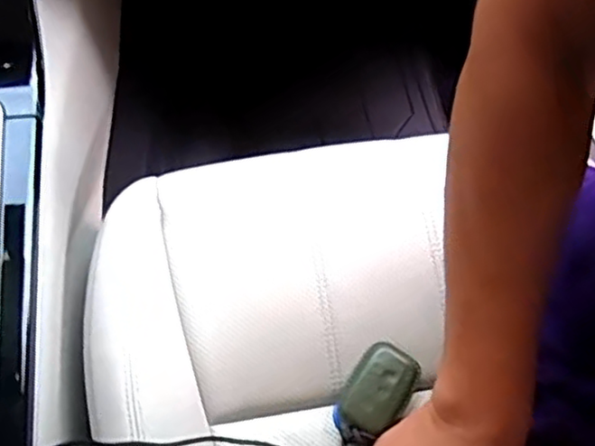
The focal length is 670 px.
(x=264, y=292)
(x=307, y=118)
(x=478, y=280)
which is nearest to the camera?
(x=478, y=280)

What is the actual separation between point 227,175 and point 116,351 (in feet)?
0.614

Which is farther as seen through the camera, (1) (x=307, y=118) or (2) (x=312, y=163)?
(1) (x=307, y=118)

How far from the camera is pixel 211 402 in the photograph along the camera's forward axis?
546 mm

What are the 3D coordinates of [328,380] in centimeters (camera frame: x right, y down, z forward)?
(2.6, 13.2, 56.5)

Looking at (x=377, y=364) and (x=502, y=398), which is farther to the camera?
(x=377, y=364)

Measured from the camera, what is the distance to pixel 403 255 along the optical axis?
2.042 feet

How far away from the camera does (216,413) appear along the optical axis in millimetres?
544

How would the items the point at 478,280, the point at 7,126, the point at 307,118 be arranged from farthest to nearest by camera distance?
the point at 307,118 > the point at 7,126 > the point at 478,280

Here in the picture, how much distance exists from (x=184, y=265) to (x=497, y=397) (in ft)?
0.939

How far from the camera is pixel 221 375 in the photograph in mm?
559

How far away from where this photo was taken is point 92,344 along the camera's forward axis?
1.752 ft

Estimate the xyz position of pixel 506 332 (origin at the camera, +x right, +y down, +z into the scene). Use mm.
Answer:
(123, 65, 397)

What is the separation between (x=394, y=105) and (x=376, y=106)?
0.094 ft

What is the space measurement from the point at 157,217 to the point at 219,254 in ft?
0.209

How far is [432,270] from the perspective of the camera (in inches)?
24.35

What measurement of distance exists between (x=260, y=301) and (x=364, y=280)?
0.098 metres

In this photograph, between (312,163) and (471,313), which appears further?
(312,163)

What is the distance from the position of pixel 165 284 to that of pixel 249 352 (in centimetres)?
9.2

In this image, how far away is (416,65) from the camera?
1139 millimetres

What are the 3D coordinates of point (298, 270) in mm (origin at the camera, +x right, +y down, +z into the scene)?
(1, 43, 608)

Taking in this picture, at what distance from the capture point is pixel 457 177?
0.385m

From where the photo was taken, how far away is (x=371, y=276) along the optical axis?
0.613 m
